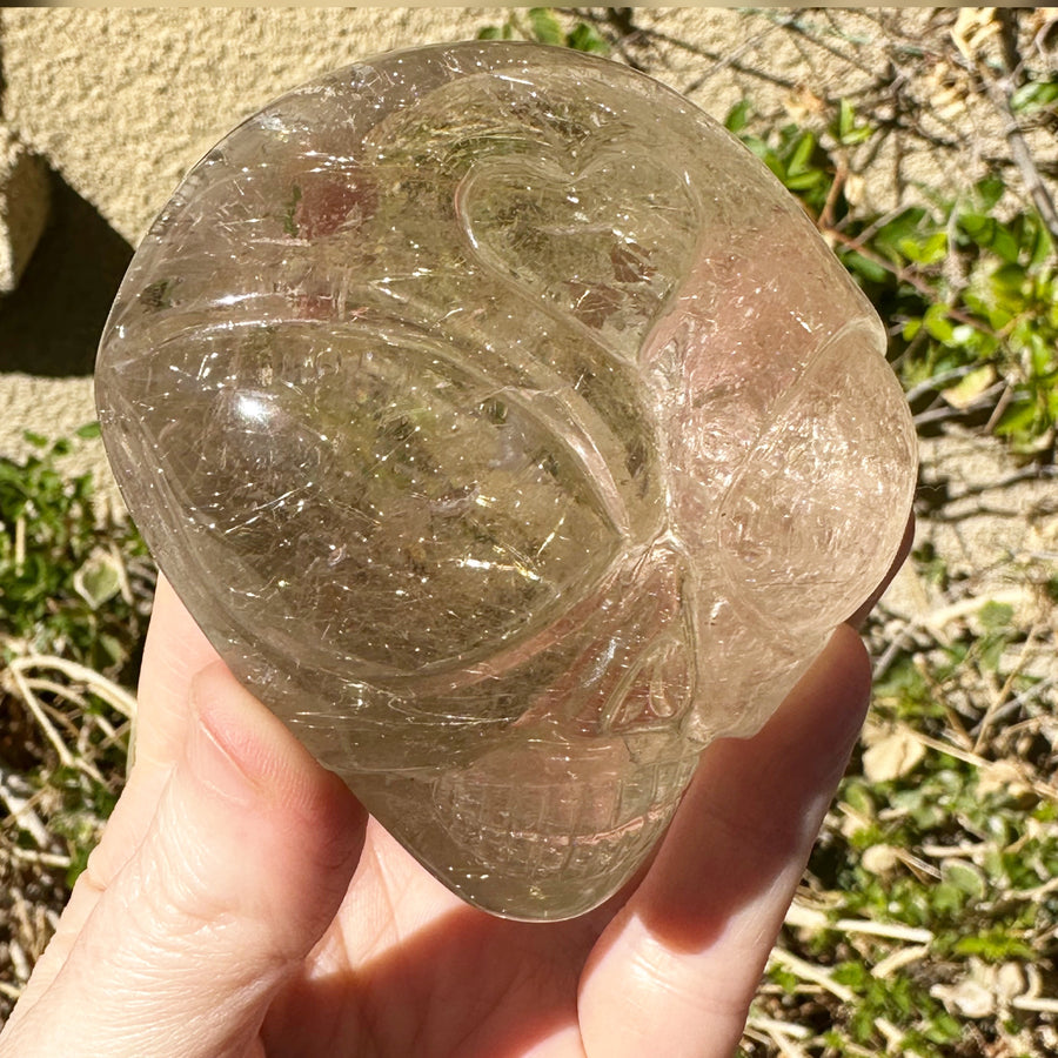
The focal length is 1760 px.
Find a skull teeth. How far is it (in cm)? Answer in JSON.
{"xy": [560, 819], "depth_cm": 18.9}
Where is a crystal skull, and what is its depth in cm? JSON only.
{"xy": [502, 448], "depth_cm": 17.5}
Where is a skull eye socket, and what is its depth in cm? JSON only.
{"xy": [375, 500], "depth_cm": 17.2}
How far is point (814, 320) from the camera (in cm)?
18.8
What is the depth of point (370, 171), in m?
0.182
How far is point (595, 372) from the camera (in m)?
0.180
